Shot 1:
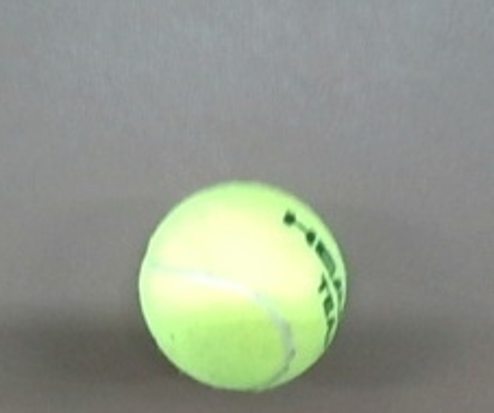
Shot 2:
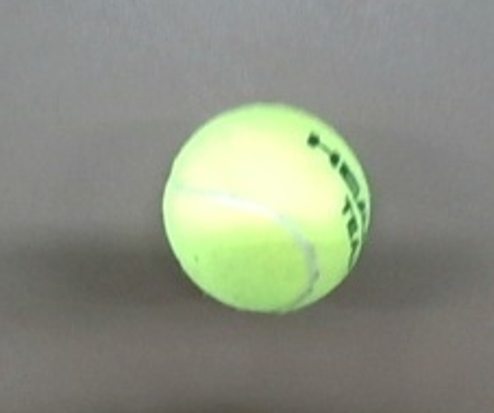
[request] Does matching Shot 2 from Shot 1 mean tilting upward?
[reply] no
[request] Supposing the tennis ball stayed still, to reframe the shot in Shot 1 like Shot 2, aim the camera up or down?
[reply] down
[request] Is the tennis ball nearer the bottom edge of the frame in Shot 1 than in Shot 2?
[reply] yes
